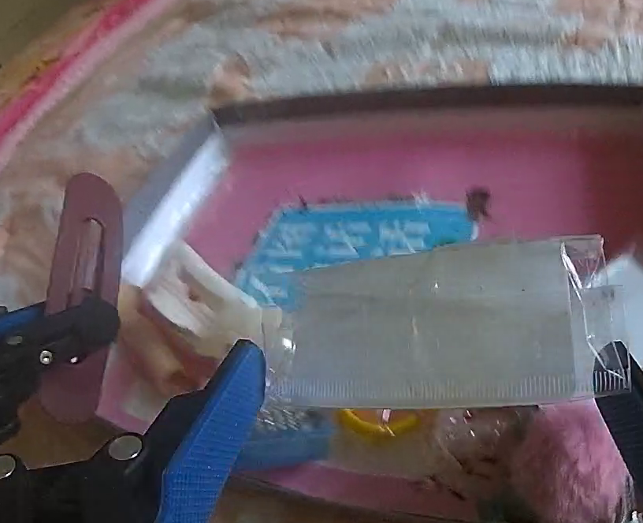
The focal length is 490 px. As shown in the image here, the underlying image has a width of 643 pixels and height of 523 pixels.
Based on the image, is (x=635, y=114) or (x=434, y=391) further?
(x=635, y=114)

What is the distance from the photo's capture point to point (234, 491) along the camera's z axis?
0.191 metres

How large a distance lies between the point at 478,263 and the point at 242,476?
4.52 inches

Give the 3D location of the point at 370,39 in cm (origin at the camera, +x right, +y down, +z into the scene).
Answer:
(3.9, -20.4, 41.2)

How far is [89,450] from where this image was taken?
229 millimetres

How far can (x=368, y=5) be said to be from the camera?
1.525 feet

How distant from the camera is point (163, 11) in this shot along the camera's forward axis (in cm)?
79.9

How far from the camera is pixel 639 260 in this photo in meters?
0.149

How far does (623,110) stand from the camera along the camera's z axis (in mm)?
221

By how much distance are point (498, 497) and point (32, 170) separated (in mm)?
576

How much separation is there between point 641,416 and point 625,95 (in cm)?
21.5

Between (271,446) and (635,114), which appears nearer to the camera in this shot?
(271,446)

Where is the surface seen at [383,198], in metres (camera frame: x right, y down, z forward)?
(0.034, -0.035, 0.267)

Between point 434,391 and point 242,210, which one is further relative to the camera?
point 242,210

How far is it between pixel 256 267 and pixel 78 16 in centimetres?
132.7

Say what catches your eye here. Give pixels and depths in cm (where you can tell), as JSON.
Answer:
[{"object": "pink pompom", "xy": [567, 469], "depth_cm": 10.4}, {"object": "clear plastic bag", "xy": [433, 326]}]

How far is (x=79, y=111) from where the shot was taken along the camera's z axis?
22.47 inches

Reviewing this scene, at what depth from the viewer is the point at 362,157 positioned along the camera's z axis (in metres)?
0.298
